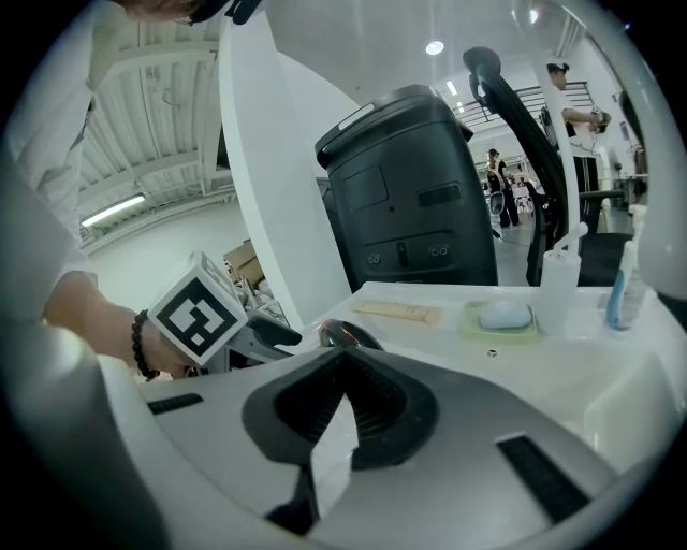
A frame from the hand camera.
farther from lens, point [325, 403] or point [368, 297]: Point [368, 297].
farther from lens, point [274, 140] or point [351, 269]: Point [351, 269].
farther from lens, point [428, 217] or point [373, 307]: Point [428, 217].
